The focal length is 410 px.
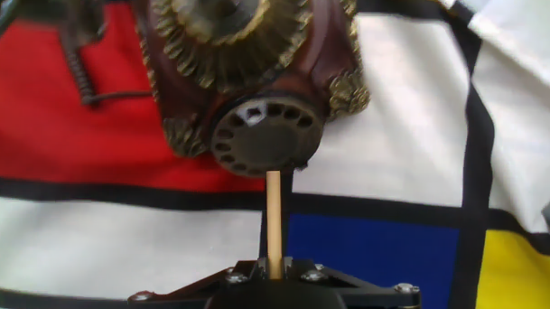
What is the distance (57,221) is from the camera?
1.313 feet

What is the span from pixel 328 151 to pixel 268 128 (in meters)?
0.116

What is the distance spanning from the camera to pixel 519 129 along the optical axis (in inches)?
14.35

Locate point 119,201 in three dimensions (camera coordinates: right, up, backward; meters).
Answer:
(-0.149, -0.045, -0.395)

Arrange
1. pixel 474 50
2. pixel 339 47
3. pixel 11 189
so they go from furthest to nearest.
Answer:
pixel 11 189
pixel 474 50
pixel 339 47

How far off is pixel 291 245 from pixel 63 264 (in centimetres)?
22.4

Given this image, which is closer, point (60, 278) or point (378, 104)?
point (378, 104)

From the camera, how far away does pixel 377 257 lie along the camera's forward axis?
0.390 m

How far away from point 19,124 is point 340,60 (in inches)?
11.99

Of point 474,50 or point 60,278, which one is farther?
point 60,278

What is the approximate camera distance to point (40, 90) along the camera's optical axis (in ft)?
1.270

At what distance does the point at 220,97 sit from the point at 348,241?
200 millimetres

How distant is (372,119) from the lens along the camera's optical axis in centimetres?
37.3

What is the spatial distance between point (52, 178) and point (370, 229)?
306 millimetres

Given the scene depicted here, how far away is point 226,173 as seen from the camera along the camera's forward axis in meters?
0.386

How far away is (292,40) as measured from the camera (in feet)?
0.867

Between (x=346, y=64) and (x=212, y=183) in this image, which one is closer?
(x=346, y=64)

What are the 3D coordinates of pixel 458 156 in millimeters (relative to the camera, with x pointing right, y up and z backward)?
(168, -2, -371)

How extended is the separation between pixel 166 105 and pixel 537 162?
0.326 metres

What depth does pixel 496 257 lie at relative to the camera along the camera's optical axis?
0.382 m

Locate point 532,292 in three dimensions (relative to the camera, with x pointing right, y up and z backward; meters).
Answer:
(0.244, -0.131, -0.384)

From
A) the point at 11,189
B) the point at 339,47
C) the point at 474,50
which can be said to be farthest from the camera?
the point at 11,189

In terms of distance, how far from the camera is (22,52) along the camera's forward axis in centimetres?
38.4
